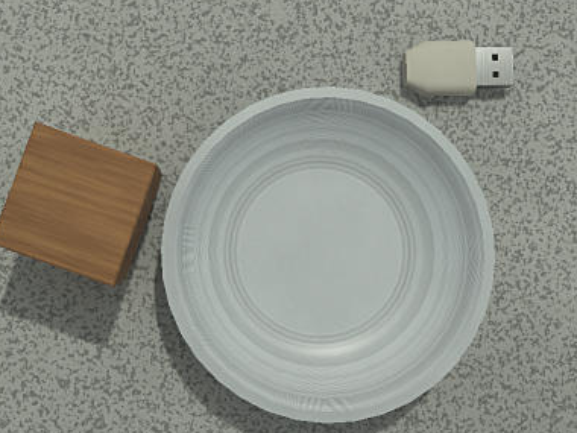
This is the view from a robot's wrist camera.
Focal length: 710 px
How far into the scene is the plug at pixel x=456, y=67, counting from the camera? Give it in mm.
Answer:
About 219 millimetres from the camera.
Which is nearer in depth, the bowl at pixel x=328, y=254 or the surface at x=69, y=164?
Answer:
Should be the surface at x=69, y=164.
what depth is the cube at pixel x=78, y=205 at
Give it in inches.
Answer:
Estimated at 7.0 inches.
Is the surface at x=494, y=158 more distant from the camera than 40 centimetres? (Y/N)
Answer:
N
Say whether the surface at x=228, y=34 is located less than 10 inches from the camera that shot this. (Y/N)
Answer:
Y
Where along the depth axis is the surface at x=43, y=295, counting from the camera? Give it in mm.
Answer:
The camera is 209 millimetres from the surface at x=43, y=295.
